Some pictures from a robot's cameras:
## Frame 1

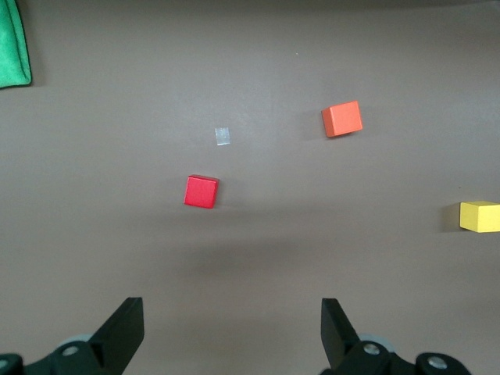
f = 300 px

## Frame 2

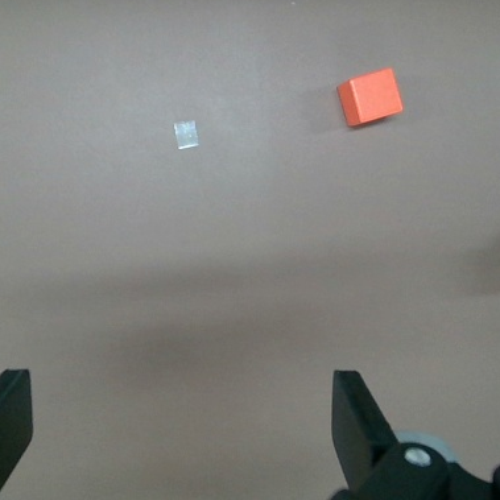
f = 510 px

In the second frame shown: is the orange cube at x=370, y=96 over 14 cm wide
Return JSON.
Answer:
{"value": false}
